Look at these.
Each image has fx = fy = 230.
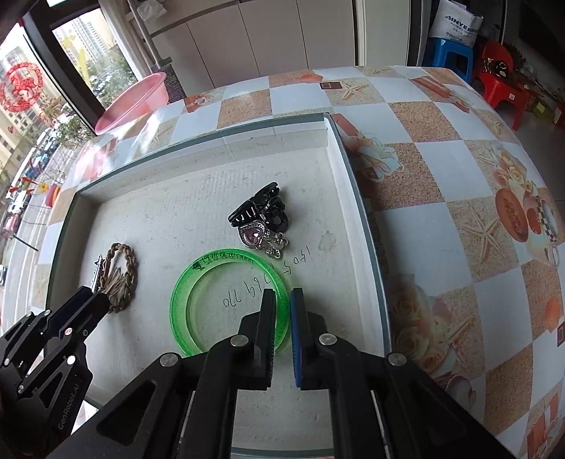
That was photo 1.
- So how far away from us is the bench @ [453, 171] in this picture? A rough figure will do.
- About 15 cm.
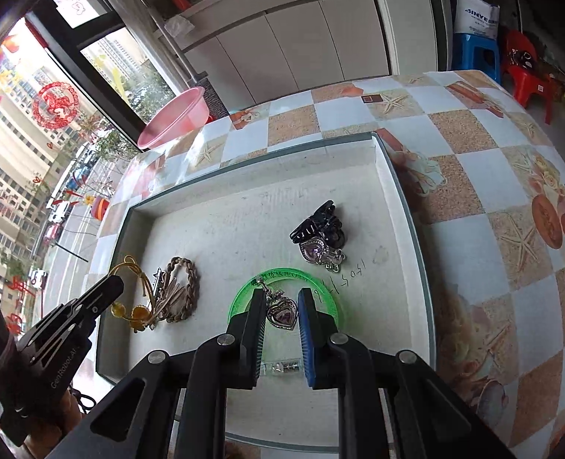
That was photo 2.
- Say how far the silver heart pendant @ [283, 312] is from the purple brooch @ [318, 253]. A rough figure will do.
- Just about 5 cm.
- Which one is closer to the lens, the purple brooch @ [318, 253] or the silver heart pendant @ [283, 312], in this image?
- Should be the silver heart pendant.
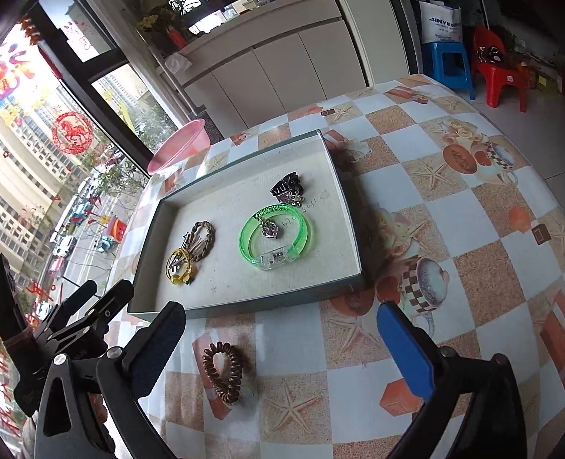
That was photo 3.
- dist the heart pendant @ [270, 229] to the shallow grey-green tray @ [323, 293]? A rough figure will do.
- About 10 cm, straight-line.
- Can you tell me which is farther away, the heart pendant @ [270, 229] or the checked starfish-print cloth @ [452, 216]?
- The heart pendant is more distant.
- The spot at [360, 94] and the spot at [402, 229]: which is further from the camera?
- Looks like the spot at [360, 94].
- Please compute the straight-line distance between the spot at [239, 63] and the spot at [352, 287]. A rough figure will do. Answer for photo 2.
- About 137 cm, straight-line.
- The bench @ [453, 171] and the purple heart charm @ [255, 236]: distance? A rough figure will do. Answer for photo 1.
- I'd say 17 cm.
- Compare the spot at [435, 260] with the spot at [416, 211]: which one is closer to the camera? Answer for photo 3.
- The closer one is the spot at [435, 260].
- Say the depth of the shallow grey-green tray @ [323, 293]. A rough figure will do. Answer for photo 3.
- 18 cm or so.
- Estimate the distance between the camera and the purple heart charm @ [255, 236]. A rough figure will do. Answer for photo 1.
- About 14 cm.
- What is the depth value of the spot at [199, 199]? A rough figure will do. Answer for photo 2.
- 23 cm or so.
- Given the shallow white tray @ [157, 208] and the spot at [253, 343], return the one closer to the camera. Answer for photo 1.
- Looks like the spot at [253, 343].
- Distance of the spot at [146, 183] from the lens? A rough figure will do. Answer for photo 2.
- The depth is 32 cm.
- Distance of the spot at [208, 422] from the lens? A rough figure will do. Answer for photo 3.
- Depth: 15 cm.
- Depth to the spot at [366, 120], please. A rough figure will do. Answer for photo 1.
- About 19 cm.
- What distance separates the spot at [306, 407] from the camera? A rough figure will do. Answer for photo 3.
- I'd estimate 14 cm.
